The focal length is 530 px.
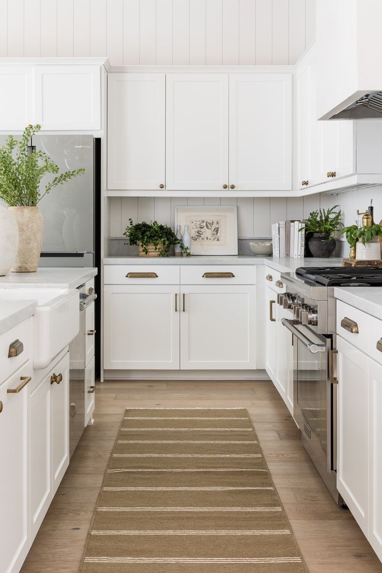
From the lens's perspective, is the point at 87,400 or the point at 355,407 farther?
the point at 87,400

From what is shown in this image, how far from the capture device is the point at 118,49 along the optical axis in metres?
4.35

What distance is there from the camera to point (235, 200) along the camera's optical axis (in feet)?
14.5

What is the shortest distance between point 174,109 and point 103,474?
8.84ft

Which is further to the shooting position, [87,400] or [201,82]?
[201,82]

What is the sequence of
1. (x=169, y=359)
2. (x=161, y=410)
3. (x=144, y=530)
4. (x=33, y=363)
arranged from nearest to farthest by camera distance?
(x=33, y=363), (x=144, y=530), (x=161, y=410), (x=169, y=359)

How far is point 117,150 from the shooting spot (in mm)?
3980

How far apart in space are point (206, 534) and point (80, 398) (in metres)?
0.93

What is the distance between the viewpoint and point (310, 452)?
240cm

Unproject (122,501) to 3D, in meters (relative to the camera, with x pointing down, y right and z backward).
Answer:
(0.86, -0.27, -2.14)

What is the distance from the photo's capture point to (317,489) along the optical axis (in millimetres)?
2242

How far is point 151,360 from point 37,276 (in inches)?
64.9

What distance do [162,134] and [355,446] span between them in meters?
2.89

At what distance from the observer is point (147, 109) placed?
157 inches

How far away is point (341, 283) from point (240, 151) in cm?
223

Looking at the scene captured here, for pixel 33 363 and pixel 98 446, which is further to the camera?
pixel 98 446

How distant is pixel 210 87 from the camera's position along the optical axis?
398cm

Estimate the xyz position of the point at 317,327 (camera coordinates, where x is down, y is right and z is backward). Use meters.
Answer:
(0.16, 0.49, -2.05)

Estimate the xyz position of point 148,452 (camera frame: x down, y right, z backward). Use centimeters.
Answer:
(82, -21, -263)

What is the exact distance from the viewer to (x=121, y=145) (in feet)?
13.1

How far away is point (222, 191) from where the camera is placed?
4047 mm

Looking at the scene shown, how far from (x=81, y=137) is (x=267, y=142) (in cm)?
137

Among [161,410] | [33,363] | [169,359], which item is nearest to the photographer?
[33,363]
